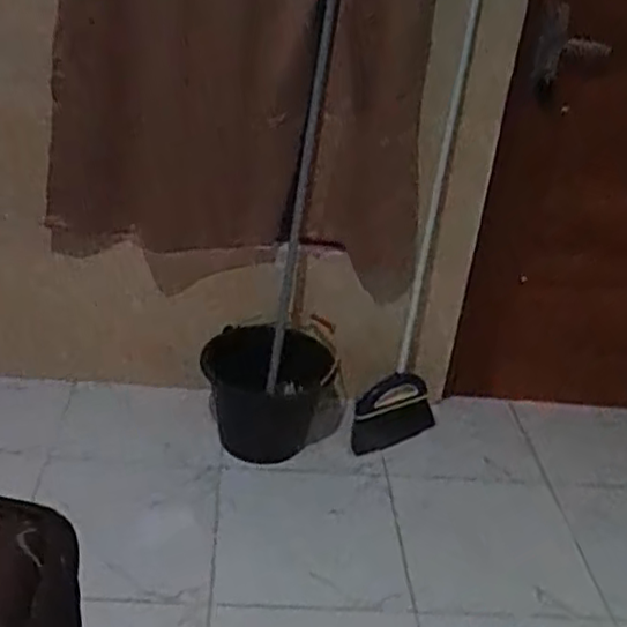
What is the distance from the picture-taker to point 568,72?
5.060 ft

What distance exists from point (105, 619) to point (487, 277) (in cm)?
111.8

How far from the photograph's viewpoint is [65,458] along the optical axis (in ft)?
5.56

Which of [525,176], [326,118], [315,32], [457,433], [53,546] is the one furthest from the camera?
[457,433]

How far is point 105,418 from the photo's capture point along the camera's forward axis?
1751 mm

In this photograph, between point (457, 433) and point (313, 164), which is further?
point (457, 433)

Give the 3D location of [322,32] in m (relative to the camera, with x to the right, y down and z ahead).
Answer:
(0.017, -0.505, 1.393)

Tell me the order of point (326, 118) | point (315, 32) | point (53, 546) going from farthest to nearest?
point (326, 118) > point (315, 32) > point (53, 546)

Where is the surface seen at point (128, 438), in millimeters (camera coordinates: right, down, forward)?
(-413, 278, 1745)

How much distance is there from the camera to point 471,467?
184.1cm

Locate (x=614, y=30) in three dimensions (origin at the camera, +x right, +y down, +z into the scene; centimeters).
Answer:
(57.9, -54.4, 149.9)

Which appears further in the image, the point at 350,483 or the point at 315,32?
the point at 350,483

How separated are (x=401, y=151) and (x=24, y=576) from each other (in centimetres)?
110.2

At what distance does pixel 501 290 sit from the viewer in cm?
191.3

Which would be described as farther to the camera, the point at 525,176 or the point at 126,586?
the point at 525,176

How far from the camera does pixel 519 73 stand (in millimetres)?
1524

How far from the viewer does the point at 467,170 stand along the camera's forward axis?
164.2 centimetres

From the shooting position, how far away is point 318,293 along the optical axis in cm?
178.3

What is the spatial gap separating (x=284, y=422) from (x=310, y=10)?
0.93 meters

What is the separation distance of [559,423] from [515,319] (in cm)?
27.7

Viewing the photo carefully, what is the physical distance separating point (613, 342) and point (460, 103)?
0.82m

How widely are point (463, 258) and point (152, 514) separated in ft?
2.92

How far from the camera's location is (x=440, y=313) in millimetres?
1865
